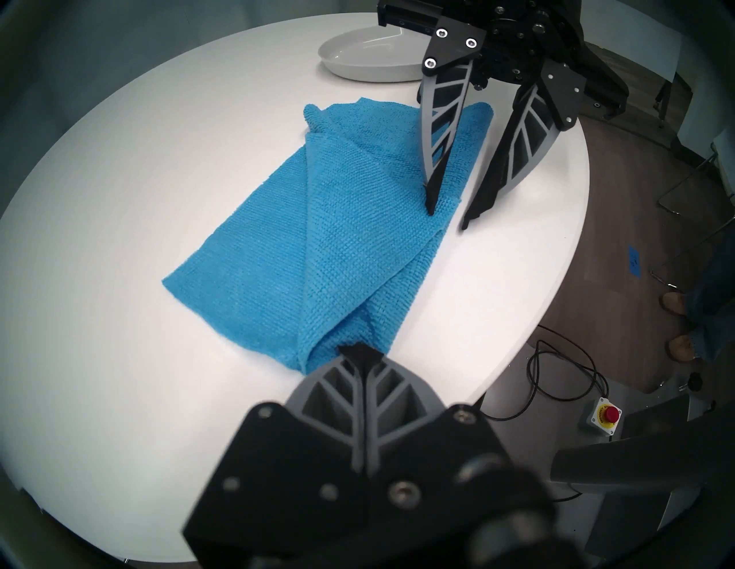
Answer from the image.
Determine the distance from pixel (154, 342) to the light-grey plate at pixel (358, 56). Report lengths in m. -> About 0.383 m.
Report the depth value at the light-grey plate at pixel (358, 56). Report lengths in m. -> About 0.320 m.
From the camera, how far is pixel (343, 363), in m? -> About 0.104 m.
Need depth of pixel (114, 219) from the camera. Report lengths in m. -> About 0.201 m.
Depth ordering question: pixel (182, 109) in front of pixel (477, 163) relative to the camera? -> No.
